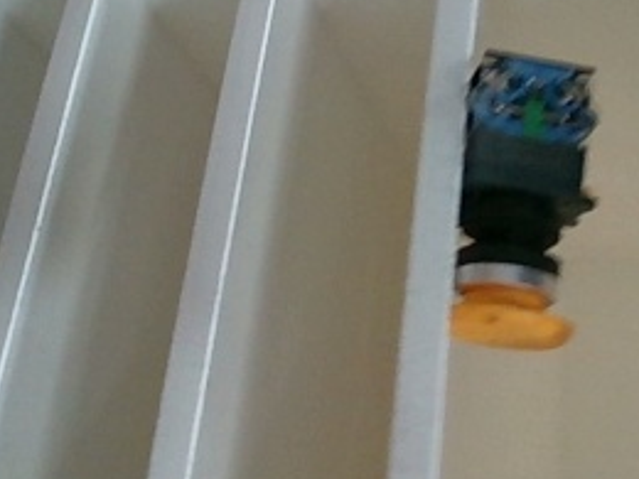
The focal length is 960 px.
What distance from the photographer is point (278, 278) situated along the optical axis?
30.0 cm

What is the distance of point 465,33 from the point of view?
0.267 metres

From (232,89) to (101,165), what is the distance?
55 mm

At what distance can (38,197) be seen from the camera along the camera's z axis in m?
0.295

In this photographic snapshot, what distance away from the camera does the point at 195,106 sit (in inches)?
13.66

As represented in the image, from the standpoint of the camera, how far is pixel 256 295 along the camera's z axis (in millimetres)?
290

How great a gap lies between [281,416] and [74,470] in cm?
6.3

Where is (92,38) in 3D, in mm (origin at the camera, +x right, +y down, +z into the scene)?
(-75, -67, 317)

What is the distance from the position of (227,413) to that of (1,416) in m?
0.067

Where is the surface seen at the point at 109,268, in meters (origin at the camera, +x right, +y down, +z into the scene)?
(-0.067, 0.009, 0.310)

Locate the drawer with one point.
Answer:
(320, 323)

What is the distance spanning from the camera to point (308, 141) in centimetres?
32.4

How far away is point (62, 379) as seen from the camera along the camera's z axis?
0.293 meters

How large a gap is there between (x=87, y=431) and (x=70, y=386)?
0.047 ft

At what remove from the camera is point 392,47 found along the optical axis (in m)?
0.349
